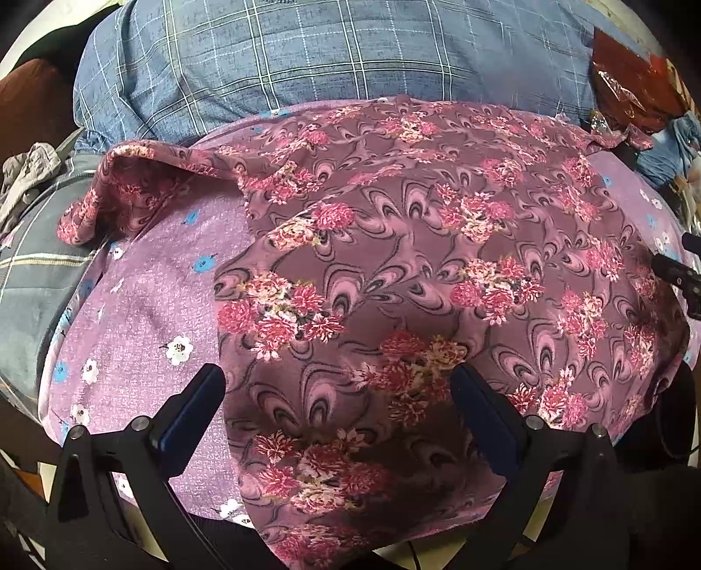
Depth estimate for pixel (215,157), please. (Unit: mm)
210 millimeters

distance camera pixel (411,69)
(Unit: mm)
362 millimeters

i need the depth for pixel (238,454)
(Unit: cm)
13.3 centimeters

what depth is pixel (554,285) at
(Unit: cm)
16.3 centimeters

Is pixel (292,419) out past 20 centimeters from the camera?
no

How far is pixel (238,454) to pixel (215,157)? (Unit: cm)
24.1 centimeters

